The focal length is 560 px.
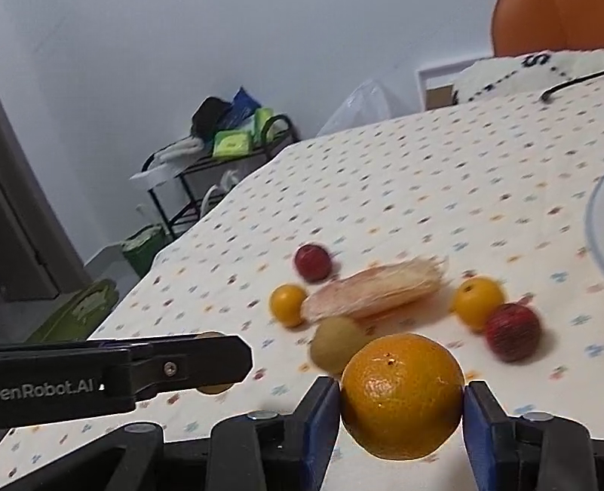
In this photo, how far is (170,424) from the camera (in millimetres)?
292

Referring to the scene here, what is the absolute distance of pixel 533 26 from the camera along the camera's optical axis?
87.8 centimetres

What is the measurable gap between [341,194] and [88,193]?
2611 mm

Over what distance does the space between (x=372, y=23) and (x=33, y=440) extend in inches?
68.77

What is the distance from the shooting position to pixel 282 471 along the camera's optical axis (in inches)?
3.73

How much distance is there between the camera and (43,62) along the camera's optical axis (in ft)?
8.084

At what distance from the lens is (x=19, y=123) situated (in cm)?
254.7

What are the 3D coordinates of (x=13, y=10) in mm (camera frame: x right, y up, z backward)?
(-1489, 1146, -2374)

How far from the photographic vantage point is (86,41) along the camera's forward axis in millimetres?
2303

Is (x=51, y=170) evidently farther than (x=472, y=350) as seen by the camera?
Yes

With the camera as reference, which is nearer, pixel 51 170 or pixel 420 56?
pixel 420 56

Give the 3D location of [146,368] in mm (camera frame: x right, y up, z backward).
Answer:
(-51, -39, -174)

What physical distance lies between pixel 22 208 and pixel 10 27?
3.037 ft

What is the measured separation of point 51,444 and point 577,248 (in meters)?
0.336

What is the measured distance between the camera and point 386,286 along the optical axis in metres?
0.279

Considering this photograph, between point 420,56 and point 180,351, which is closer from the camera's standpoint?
point 180,351

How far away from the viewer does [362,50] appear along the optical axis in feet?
6.099

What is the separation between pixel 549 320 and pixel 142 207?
7.473 ft

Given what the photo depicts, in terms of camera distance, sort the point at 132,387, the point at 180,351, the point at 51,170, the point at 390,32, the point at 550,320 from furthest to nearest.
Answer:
the point at 51,170 > the point at 390,32 > the point at 550,320 > the point at 180,351 > the point at 132,387

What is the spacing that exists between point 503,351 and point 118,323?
1.018ft

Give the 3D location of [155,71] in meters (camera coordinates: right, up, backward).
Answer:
(-0.632, 0.720, -2.242)

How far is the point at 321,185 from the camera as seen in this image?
1.691 feet

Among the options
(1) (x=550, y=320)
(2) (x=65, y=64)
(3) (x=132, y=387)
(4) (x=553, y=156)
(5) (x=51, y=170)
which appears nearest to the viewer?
(3) (x=132, y=387)
